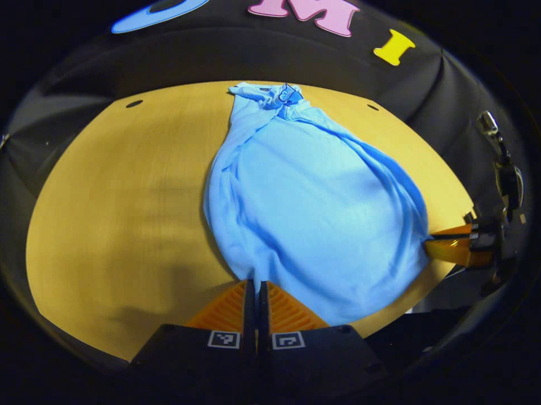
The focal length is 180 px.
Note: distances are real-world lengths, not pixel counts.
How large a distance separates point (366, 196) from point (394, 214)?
0.158 feet

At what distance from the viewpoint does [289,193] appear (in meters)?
0.19

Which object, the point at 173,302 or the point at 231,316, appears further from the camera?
the point at 173,302

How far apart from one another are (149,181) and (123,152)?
0.368 ft

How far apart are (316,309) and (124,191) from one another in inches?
9.92

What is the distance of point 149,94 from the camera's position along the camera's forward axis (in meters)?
0.38

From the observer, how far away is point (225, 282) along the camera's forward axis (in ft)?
0.43

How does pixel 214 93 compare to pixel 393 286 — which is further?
pixel 214 93

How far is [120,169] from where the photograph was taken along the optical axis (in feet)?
0.62

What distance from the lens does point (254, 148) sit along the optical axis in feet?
0.76

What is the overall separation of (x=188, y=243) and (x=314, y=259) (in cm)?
11.5

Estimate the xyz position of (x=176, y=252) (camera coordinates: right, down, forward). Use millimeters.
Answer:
(-84, 51, 140)

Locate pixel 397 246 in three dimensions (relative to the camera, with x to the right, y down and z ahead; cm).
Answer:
(15.0, 5.6, 16.8)

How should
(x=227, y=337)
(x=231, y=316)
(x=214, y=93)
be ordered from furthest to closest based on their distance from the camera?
1. (x=214, y=93)
2. (x=231, y=316)
3. (x=227, y=337)

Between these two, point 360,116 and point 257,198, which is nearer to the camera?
point 257,198

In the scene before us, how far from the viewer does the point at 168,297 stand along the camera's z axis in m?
0.11

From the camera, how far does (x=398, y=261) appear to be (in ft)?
0.51

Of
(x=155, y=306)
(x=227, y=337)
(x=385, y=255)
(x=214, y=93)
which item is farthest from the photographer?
(x=214, y=93)

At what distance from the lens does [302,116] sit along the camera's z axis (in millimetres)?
295

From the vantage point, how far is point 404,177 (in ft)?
0.74

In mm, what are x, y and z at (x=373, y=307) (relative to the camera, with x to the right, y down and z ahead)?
(101, 113, 123)

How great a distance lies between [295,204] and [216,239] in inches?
3.51

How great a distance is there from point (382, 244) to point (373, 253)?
0.02m
